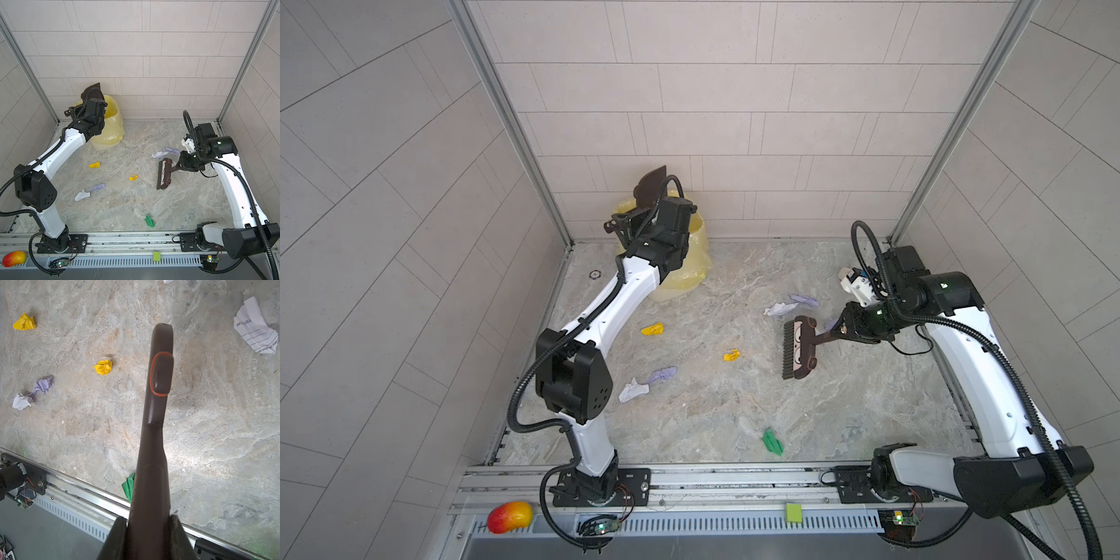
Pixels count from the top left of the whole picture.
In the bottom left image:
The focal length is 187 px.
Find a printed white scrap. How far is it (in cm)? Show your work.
Position in the image: (256, 326)
Endpoints: (240, 306), (270, 353)
Size in the image = sqrt((270 - 240)**2 + (353 - 306)**2) = 56 px
True size ~ 7.3 cm
Depth = focal length * true size / size in the image = 187 * 7.3 / 56 = 24.4 cm
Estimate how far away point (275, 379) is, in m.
0.257
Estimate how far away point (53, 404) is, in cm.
46.3
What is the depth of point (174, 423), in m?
0.332
